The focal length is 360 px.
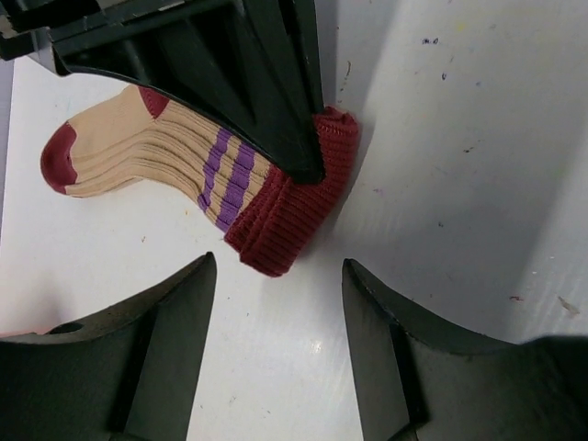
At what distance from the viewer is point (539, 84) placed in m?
0.12

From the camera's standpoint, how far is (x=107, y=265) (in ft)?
1.00

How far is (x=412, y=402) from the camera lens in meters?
0.06

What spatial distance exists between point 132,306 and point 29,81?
0.46m

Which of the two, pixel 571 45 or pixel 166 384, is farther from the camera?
pixel 571 45

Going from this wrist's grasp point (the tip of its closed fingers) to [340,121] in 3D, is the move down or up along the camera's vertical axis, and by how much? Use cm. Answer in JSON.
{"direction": "up", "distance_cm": 6.1}

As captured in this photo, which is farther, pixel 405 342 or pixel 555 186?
pixel 555 186

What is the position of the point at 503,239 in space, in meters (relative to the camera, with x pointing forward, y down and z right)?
(0.127, 0.006, 0.075)

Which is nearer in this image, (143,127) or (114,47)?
(114,47)

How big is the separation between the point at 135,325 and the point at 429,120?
0.13m

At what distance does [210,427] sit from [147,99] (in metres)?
0.22

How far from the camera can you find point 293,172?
0.513 ft

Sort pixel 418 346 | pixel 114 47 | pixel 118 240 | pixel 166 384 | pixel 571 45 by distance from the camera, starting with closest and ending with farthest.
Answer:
pixel 418 346, pixel 166 384, pixel 571 45, pixel 114 47, pixel 118 240

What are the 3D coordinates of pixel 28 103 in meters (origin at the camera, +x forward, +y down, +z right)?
(0.420, -0.141, -0.312)

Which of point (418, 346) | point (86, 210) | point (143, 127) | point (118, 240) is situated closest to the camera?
point (418, 346)

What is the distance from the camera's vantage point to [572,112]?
0.12 m

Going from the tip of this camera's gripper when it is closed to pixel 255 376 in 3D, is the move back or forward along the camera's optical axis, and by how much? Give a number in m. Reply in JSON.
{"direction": "forward", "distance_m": 0.053}

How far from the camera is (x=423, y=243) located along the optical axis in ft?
0.47

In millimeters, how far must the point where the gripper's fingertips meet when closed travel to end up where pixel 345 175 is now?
50

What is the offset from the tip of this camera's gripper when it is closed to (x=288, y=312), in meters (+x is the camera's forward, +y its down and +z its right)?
(0.038, 0.029, 0.004)

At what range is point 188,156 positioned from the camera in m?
0.22

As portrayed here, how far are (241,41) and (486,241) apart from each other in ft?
0.37

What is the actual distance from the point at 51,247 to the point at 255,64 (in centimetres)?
36.1

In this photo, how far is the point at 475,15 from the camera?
0.13 meters

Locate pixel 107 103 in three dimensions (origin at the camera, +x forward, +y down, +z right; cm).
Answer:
(28.7, -9.6, -14.9)

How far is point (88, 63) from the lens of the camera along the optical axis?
0.15 meters
